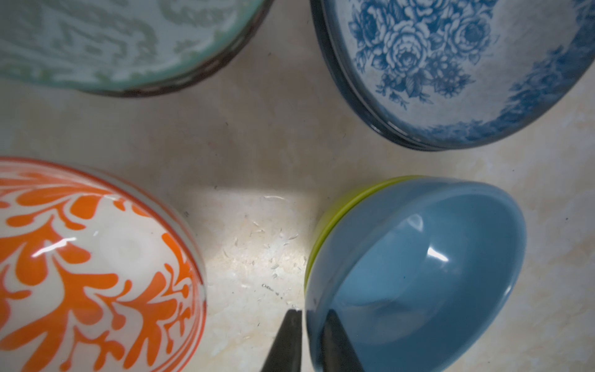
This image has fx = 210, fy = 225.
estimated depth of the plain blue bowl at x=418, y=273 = 136 millimeters
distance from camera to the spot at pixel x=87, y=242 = 117 millimeters
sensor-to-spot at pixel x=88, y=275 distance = 121 millimeters
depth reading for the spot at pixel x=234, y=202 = 137 millimeters
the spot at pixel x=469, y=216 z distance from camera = 110 millimeters
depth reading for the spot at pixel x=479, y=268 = 120 millimeters
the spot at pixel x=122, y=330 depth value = 121 millimeters
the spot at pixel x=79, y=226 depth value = 113 millimeters
